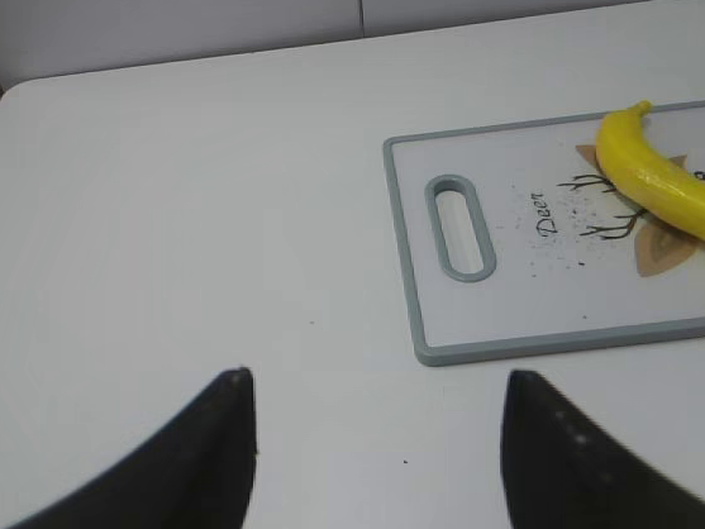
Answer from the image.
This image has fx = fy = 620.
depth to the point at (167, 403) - 39.5 cm
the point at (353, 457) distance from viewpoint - 36.1 cm
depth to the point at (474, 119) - 55.5 cm
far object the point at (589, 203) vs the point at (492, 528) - the point at (589, 203)
